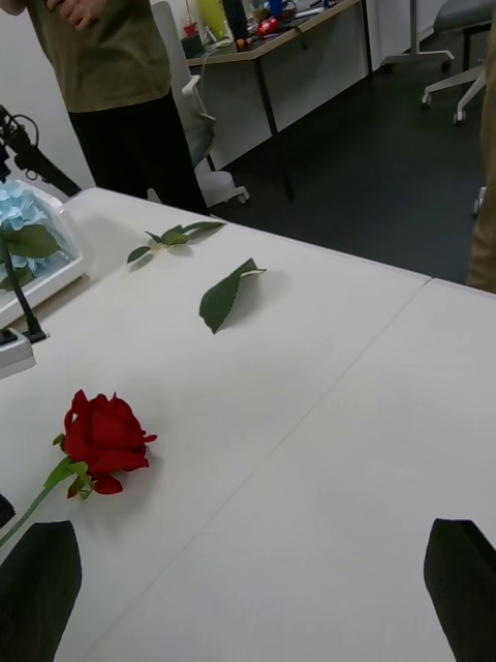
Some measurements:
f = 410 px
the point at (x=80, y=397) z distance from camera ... 34.4 centimeters.
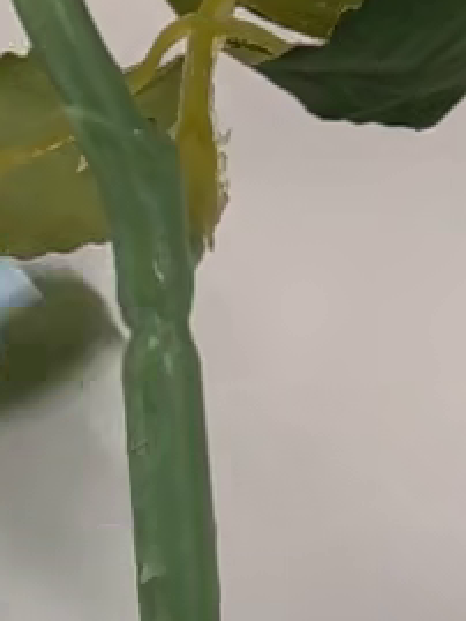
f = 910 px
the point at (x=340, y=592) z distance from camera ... 30.5 centimeters.
